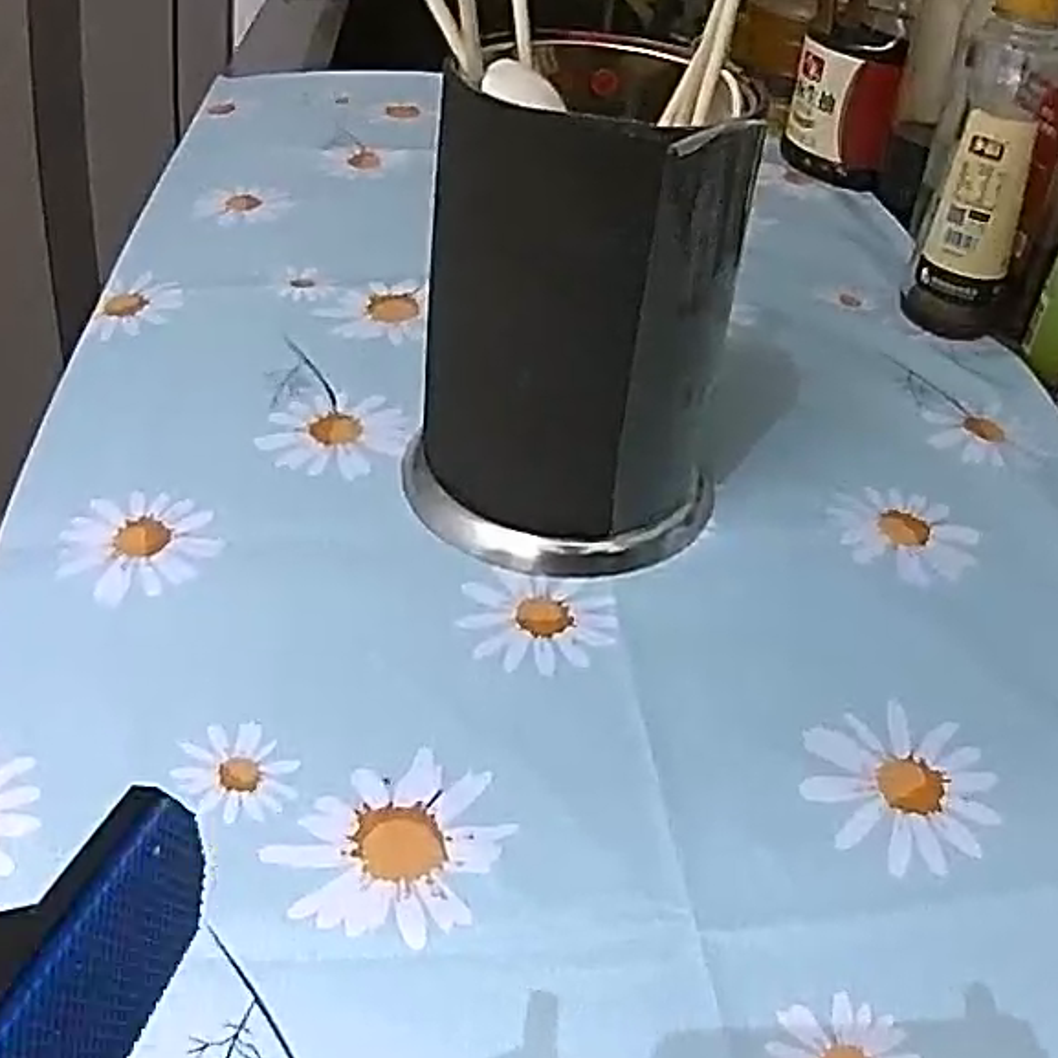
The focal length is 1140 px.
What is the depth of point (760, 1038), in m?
0.264
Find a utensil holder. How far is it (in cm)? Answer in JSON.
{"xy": [591, 231], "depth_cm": 33.2}
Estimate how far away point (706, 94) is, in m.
0.372
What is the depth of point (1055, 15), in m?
0.505
